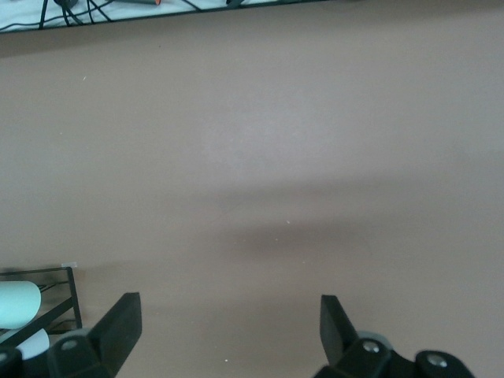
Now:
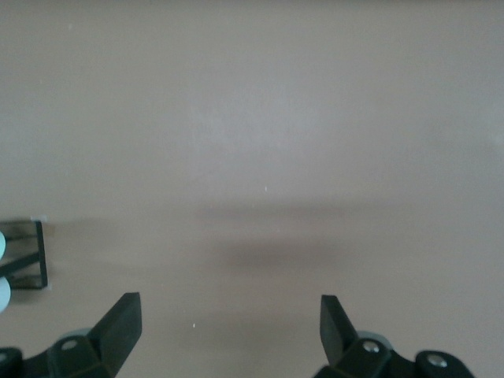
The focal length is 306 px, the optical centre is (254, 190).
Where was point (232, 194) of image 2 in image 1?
[255, 229]
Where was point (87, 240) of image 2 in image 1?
[116, 283]
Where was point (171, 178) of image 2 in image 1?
[193, 217]
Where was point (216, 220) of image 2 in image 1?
[240, 256]
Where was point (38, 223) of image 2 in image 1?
[69, 269]
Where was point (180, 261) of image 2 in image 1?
[208, 298]
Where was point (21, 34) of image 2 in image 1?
[40, 90]
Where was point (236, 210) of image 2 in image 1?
[260, 244]
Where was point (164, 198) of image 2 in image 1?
[188, 237]
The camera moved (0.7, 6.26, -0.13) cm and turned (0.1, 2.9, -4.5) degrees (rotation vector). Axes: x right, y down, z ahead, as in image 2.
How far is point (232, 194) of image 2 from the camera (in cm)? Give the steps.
Same point in image 1: (255, 229)
Lens distortion: small
With the camera's turn undone = (255, 229) rotated by (-0.1, -2.9, 4.5) degrees = (236, 229)
Shift in y = 229 − 194 = 35 px
Pixels from centre = 229 − 190 = 39 px
Depth = (focal length × move down − pixels from centre × move ahead) ÷ shift = (306 × 6.26 − 39 × (-0.13)) ÷ 35 = (1915.56 − (-5.07)) ÷ 35 = 1920.63 ÷ 35 = 54.9 cm
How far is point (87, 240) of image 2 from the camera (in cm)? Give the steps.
Same point in image 1: (116, 283)
Lens distortion: small
With the camera's turn undone = (116, 283) rotated by (-0.1, -2.9, 4.5) degrees = (90, 274)
Shift in y = 274 − 240 = 34 px
Pixels from centre = 274 − 190 = 84 px
Depth = (focal length × move down − pixels from centre × move ahead) ÷ shift = (306 × 6.26 − 84 × (-0.13)) ÷ 34 = (1915.56 − (-10.92)) ÷ 34 = 1926.48 ÷ 34 = 56.7 cm
